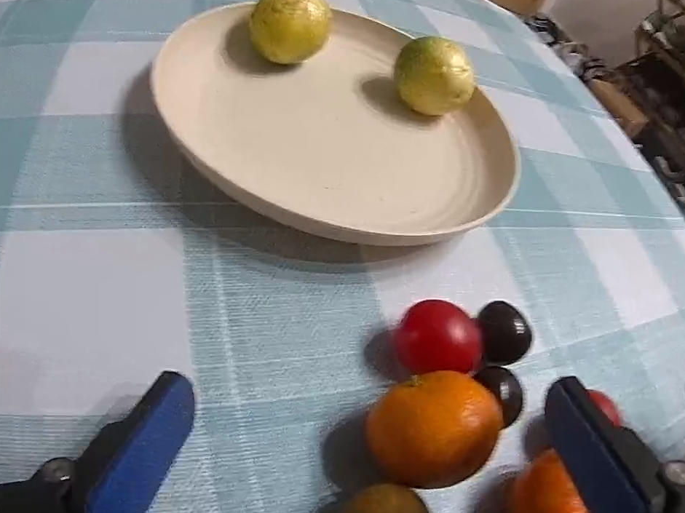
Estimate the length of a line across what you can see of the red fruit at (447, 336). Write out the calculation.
Real size ≈ 3.1 cm
Edge pixels: (393, 337), (480, 336)
Size in pixels = √((480 − 393)² + (337 − 336)²) = 87 px
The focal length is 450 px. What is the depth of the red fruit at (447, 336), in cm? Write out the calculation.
Depth = focal length × real size ÷ size in pixels = 450 × 3.1 ÷ 87 = 16.0 cm
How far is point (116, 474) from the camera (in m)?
0.066
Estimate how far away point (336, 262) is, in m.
0.185
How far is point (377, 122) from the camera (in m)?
0.249
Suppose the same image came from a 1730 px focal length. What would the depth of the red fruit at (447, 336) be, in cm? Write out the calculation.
Depth = focal length × real size ÷ size in pixels = 1730 × 3.1 ÷ 87 = 61.6 cm
